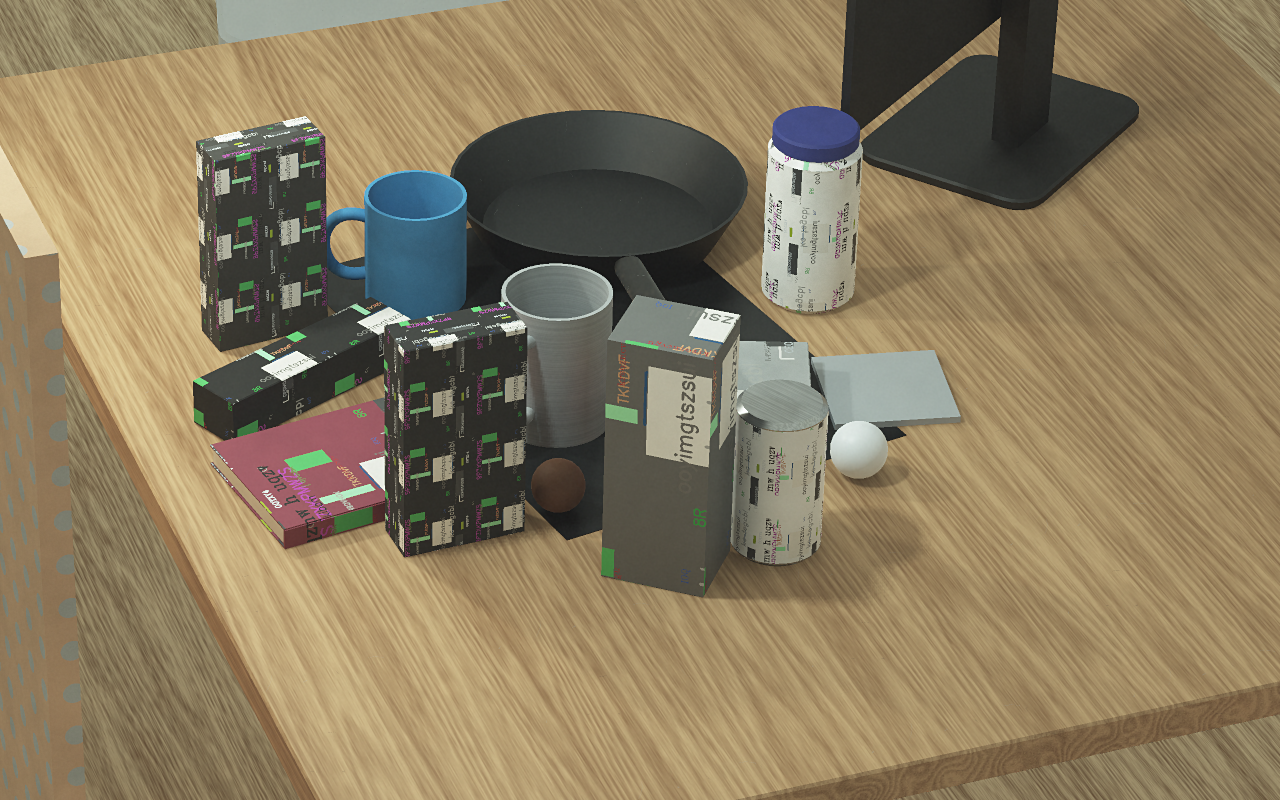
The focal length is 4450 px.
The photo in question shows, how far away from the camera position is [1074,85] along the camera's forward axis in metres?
3.809

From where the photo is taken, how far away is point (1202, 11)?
5.941 meters

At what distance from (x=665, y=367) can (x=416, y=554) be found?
0.839ft

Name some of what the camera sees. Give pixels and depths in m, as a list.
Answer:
- box (262, 232): 3.388 m
- can (779, 472): 3.150 m

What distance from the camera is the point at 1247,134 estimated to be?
3764mm

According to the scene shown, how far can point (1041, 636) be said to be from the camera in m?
3.133

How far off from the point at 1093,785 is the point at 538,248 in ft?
4.095

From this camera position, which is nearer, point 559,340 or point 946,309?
point 559,340

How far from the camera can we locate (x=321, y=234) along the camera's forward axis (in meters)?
3.415

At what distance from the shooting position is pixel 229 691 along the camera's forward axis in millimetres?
4584

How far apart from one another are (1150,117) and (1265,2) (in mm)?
2239

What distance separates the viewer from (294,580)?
10.390 feet

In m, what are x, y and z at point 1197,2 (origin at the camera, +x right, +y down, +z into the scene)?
(0.747, -0.533, 5.963)

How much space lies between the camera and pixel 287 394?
333.1cm

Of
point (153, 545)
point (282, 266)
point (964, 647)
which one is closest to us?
point (964, 647)

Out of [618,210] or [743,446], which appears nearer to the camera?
[743,446]

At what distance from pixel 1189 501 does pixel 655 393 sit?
44.9 centimetres

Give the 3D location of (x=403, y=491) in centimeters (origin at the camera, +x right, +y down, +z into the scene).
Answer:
(-16.8, 6.5, 316.4)
